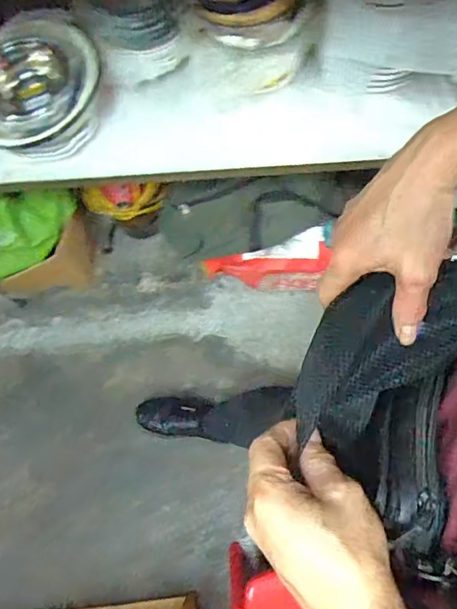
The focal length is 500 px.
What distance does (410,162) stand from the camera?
0.322 m

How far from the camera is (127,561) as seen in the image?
3.902ft

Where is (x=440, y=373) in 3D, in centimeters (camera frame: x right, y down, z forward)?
(15.6, 5.1, 36.1)

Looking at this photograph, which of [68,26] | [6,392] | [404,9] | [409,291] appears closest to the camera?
[409,291]

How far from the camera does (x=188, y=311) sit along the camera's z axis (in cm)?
135.3

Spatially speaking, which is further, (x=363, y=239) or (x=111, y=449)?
(x=111, y=449)

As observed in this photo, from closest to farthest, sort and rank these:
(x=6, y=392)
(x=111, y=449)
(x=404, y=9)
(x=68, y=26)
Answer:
(x=404, y=9) < (x=68, y=26) < (x=111, y=449) < (x=6, y=392)

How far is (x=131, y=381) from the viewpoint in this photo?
52.77 inches

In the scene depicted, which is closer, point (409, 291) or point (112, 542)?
point (409, 291)

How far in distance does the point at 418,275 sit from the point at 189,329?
3.404ft

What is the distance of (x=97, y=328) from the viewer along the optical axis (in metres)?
1.393

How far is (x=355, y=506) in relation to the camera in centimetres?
29.0

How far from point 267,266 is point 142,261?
0.377 meters

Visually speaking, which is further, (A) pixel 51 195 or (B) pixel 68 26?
(A) pixel 51 195

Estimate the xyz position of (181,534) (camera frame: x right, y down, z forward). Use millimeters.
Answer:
(-111, 541, 1188)

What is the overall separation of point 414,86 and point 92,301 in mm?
950

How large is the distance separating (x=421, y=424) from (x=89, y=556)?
109.1cm

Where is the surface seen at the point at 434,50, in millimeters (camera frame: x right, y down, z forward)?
(318, -391, 758)

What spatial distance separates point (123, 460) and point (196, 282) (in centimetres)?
49.0

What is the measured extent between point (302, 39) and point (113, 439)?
1003 millimetres

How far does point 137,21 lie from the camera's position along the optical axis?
82.9 cm

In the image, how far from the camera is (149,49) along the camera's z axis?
872 mm

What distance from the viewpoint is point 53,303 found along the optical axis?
54.45 inches
